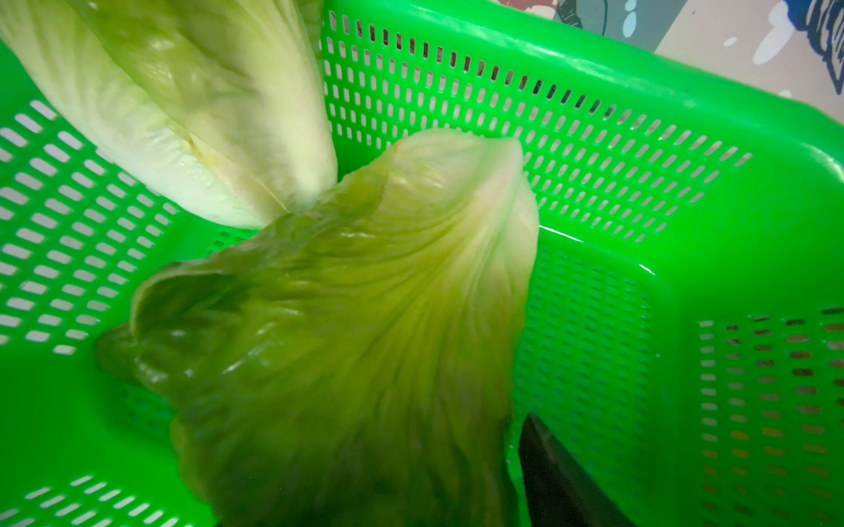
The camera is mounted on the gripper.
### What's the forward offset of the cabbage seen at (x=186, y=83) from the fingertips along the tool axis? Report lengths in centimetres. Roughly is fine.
5

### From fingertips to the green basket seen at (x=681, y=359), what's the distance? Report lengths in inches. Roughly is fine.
7

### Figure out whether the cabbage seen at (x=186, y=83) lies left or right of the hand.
left

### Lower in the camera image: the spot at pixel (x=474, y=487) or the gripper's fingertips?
the spot at pixel (x=474, y=487)

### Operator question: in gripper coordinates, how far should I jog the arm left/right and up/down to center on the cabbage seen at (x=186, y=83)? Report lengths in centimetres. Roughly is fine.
left 8, then up 9

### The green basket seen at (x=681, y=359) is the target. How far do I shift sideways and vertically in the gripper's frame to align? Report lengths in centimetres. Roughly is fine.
right 15, then down 4

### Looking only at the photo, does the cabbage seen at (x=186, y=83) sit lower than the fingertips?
no

